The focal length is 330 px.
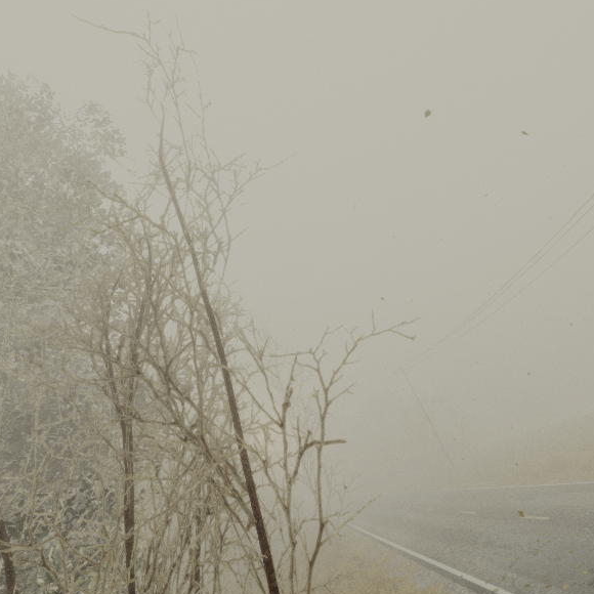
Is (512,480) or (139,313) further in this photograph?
(512,480)

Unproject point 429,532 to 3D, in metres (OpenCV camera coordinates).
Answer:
(6.21, 10.99, 15.13)

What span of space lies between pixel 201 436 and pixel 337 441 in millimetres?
1537

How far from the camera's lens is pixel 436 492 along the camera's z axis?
2557 centimetres

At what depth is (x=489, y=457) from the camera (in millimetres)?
30050

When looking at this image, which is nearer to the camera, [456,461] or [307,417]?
[307,417]

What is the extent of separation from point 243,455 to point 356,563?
1468 cm

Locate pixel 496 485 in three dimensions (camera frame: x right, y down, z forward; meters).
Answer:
(11.89, 11.28, 19.19)

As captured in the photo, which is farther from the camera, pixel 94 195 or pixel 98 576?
pixel 94 195

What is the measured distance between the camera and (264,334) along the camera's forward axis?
28114 mm

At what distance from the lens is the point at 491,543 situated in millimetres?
10716

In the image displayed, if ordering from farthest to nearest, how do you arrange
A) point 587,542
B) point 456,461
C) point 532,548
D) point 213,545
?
1. point 456,461
2. point 532,548
3. point 587,542
4. point 213,545

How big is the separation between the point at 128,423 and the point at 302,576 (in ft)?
61.4

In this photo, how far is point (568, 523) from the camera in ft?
31.3

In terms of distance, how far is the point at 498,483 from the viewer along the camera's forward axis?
20.3m

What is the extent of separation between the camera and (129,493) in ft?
13.4

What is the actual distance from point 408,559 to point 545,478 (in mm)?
8432

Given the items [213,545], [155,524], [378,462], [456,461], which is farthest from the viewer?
[378,462]

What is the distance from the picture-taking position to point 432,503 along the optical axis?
2125 centimetres

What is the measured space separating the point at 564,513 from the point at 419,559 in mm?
5463

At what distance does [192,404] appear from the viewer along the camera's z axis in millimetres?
4184
